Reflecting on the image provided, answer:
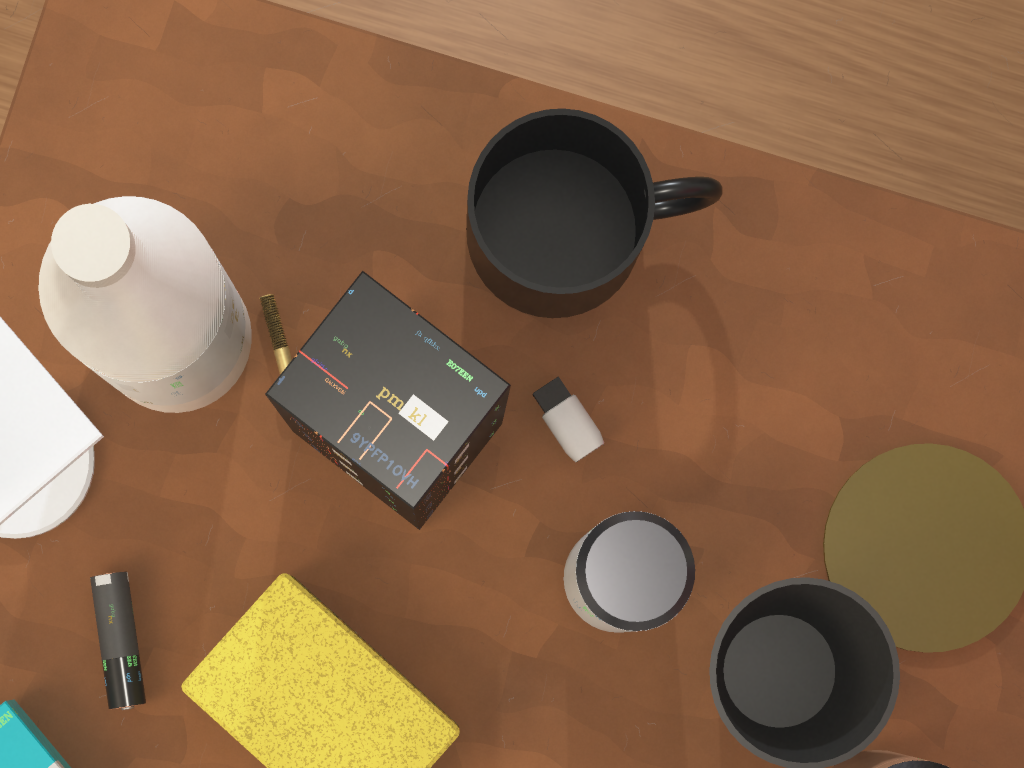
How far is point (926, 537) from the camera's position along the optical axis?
4.179 ft

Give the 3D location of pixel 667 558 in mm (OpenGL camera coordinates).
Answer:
(69, -77, -1140)

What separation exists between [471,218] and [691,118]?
35.76 inches

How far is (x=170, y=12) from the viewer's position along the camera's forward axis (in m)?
1.295

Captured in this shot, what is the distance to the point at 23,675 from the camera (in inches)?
49.63

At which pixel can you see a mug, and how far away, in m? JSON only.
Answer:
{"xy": [566, 211], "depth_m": 1.286}

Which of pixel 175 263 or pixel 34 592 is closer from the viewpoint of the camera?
pixel 175 263

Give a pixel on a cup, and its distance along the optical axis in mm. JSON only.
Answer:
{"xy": [804, 673], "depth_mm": 1266}

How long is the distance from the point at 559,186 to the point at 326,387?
249 millimetres

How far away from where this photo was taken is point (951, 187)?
208.0 centimetres

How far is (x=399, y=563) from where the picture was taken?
1270mm

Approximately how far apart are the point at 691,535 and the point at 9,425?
424 millimetres

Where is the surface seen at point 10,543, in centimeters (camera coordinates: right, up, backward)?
(-24.7, -7.8, -126.7)

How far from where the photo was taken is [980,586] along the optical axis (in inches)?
50.07

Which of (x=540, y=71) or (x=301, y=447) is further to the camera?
(x=540, y=71)

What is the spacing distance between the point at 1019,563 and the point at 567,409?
236 millimetres

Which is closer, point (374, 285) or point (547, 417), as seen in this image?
point (374, 285)

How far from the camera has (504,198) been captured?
4.219 feet

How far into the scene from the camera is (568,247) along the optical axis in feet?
4.213
